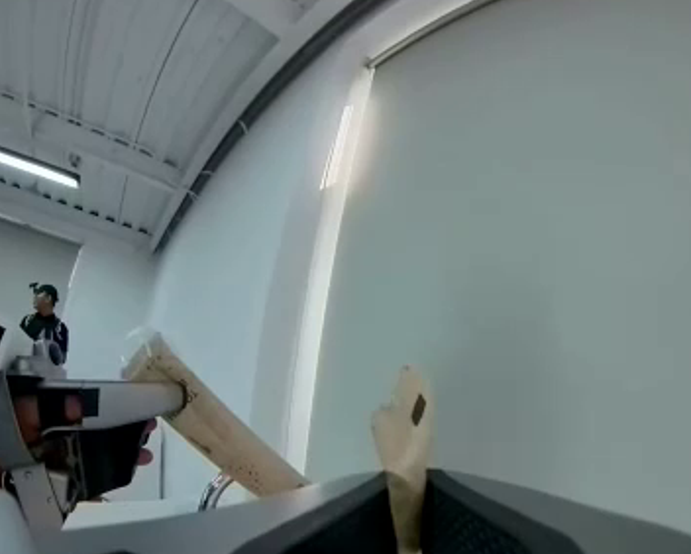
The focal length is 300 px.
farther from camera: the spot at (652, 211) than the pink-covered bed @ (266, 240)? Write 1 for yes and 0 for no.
no pink-covered bed visible
How far is the spot at (238, 128) from where the picture was taken?
2.044 meters
What is the depth value of the spot at (491, 140)?
0.645 meters
Point to a beige wrapped stick, then give the depth in metres.
(403, 474), 0.086 meters
